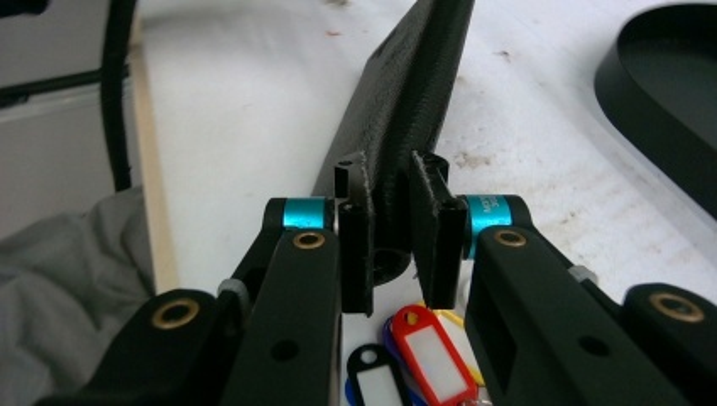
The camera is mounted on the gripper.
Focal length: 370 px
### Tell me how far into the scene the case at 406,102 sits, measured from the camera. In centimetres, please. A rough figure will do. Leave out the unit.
13

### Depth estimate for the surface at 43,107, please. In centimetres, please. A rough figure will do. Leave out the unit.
124

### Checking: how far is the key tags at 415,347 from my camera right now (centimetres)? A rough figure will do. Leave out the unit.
15

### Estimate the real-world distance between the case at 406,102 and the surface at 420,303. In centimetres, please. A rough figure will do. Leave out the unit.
9

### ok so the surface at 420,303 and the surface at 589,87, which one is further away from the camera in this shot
surface at 589,87

